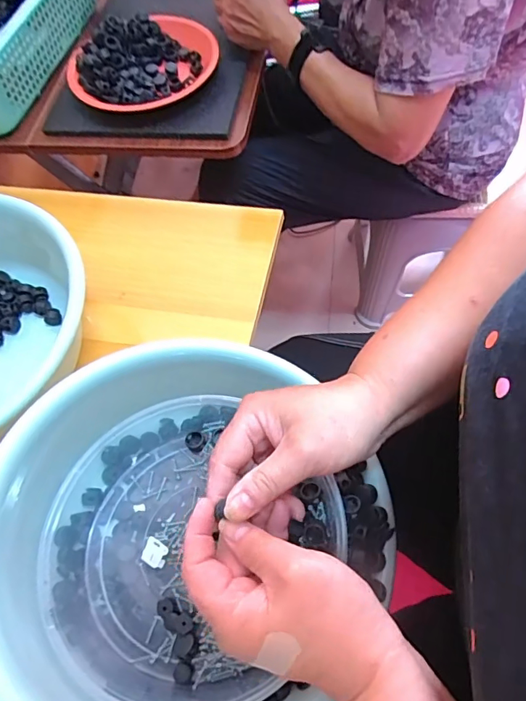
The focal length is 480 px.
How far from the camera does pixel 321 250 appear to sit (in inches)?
52.47

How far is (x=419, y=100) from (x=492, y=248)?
34.9 cm

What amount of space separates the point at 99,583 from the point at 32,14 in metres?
0.86

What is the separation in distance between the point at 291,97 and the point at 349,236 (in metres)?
0.44

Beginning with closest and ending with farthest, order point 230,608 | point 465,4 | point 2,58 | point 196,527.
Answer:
1. point 230,608
2. point 196,527
3. point 465,4
4. point 2,58

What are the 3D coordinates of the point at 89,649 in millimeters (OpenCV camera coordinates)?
(-134, 233, 365)

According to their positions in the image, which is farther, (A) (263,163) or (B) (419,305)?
(A) (263,163)

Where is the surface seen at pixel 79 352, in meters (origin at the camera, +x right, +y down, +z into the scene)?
(-0.212, 0.004, 0.577)

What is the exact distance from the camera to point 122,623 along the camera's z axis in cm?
36.8

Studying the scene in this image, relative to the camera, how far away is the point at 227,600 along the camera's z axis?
0.24 meters

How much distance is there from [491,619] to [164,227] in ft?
1.92

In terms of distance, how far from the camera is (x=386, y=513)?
1.232ft

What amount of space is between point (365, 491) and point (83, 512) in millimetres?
248

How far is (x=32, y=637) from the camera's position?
1.067ft

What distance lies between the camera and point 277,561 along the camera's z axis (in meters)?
0.24

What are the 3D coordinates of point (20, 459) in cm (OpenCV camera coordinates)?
(-17.8, 8.2, 36.2)

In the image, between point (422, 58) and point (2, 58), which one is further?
point (2, 58)

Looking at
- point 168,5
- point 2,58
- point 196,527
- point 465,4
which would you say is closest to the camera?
point 196,527

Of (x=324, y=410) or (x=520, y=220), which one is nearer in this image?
(x=324, y=410)

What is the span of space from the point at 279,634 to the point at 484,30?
0.63 meters

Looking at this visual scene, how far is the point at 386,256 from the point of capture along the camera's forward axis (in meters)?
1.00

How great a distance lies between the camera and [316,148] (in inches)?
31.16

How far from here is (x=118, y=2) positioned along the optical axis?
993 mm
